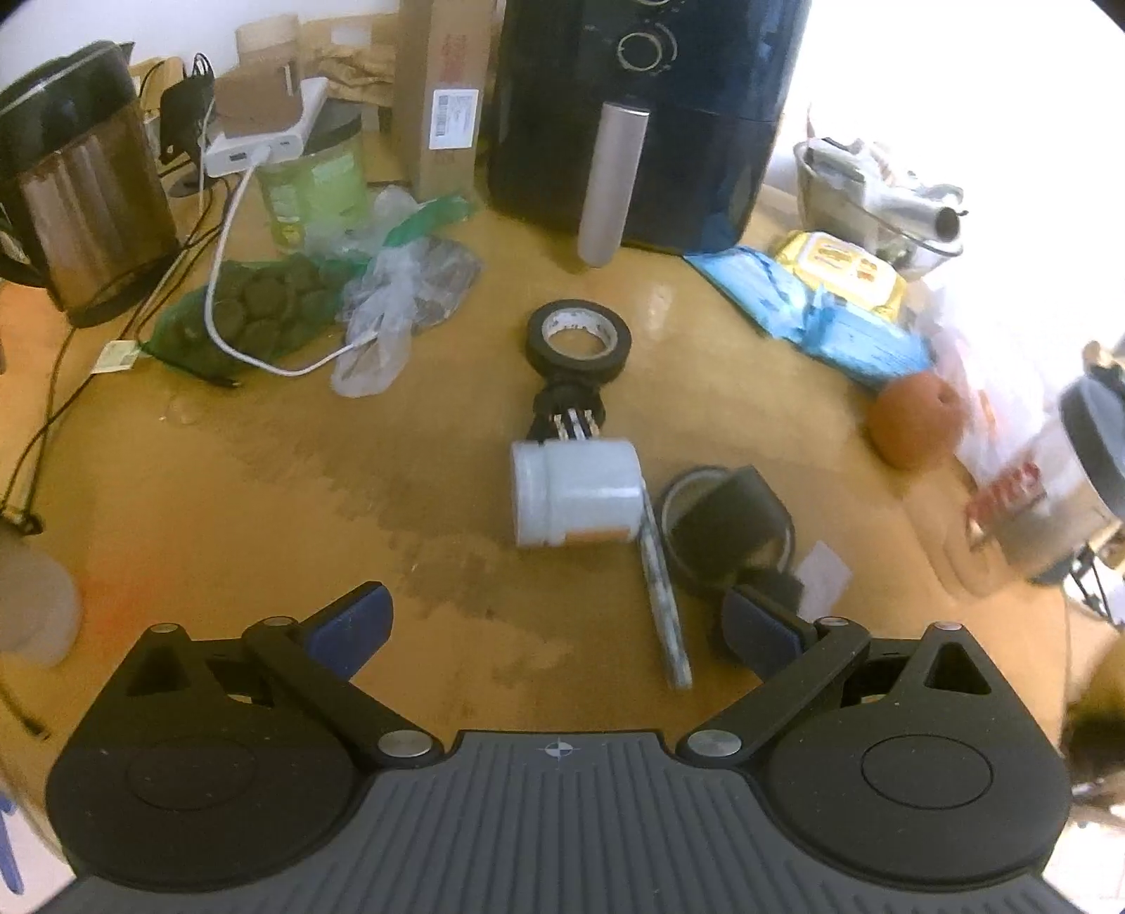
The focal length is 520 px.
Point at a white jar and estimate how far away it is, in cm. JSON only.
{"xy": [571, 490], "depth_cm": 24.6}
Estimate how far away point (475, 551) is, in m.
0.28
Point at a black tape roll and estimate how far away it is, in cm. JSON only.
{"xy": [599, 322], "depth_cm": 36.3}
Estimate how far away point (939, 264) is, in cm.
41.9
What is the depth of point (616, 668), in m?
0.25
